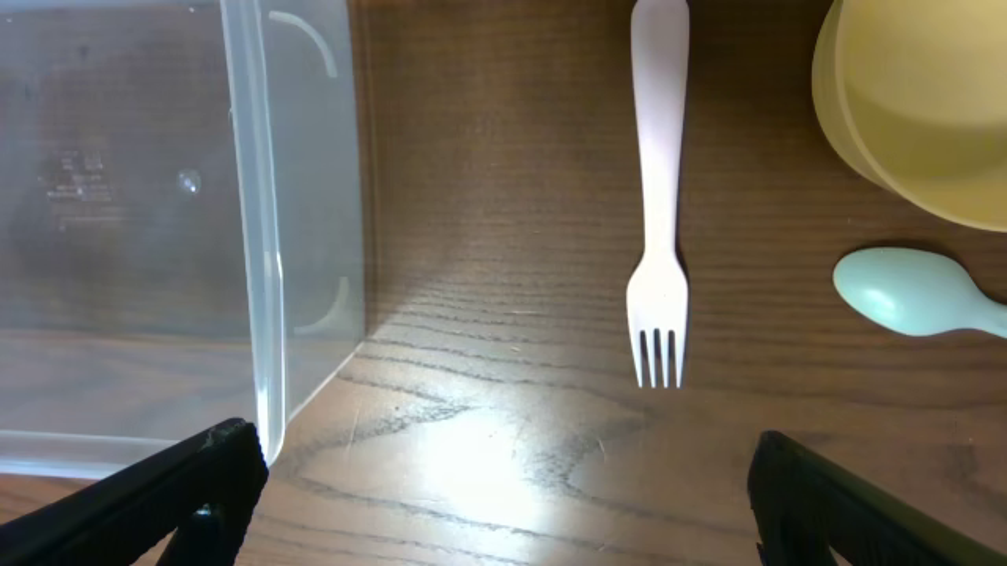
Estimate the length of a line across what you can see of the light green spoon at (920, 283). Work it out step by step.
Actual size: about 3.4 cm
Edges: (919, 335), (921, 252)
Size in pixels = sqrt((921 - 919)^2 + (335 - 252)^2) = 83 px
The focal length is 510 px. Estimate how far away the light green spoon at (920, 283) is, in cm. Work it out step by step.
Depth = focal length * actual size / size in pixels = 510 * 3.4 / 83 = 20.9 cm
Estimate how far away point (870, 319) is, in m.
0.212
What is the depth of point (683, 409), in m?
0.231
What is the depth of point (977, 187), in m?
0.184
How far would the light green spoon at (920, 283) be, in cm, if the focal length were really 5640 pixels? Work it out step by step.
Depth = focal length * actual size / size in pixels = 5640 * 3.4 / 83 = 231.0 cm
